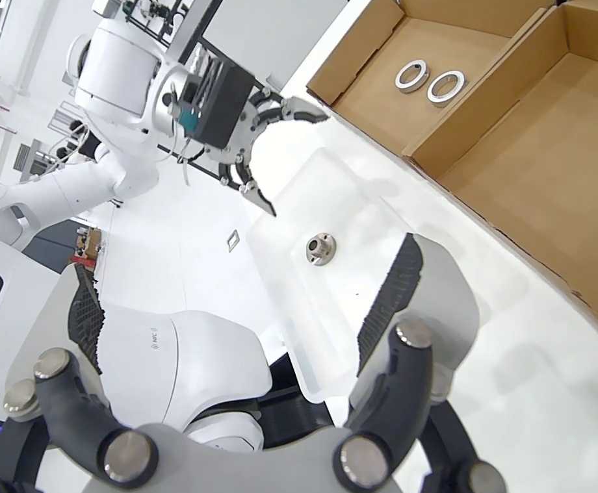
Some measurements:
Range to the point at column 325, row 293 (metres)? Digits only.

0.502

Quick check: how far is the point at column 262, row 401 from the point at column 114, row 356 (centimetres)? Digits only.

27.9

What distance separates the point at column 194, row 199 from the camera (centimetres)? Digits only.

286.3

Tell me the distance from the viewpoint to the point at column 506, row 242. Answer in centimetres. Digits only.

32.7

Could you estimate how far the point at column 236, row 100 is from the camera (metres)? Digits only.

0.249

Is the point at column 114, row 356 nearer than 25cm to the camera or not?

no

